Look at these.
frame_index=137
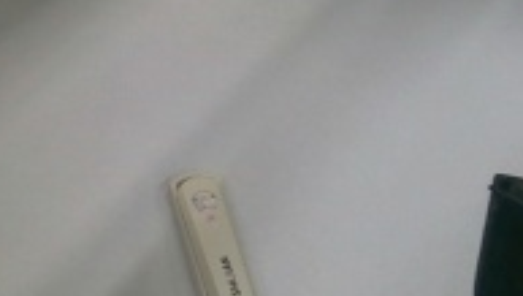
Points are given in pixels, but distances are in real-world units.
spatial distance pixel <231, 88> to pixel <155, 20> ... 40 mm
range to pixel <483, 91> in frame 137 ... 225 mm
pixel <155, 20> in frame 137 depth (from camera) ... 214 mm
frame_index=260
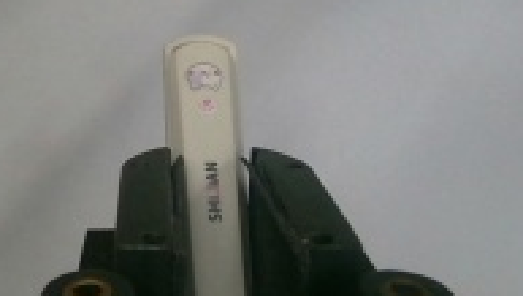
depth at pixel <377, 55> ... 213 mm
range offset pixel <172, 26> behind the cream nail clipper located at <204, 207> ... 112 mm
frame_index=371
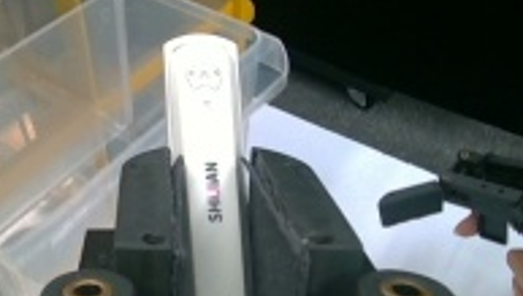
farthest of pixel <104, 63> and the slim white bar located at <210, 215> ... Pixel <104, 63>
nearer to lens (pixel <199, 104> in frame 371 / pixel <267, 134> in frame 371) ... Pixel <199, 104> in frame 371
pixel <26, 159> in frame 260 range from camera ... 168 mm
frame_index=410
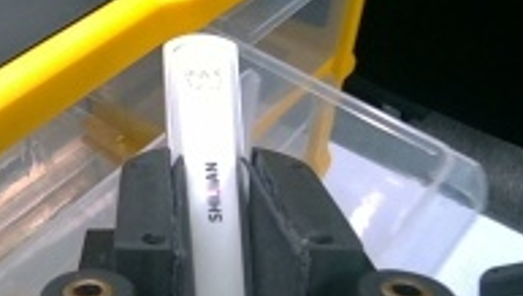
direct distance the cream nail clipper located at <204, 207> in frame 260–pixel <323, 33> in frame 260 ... 136 mm
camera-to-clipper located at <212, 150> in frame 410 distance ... 95 mm
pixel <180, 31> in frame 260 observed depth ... 202 mm
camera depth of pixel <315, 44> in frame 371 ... 1610 mm
